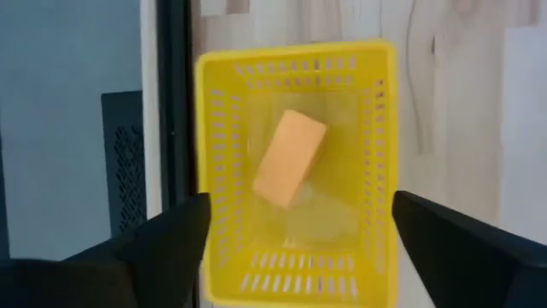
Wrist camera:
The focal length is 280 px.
What is the maximum extent of the orange bar?
6.1 cm
Estimate the orange bar's real width, not how big it looks in the image.
3.0 cm
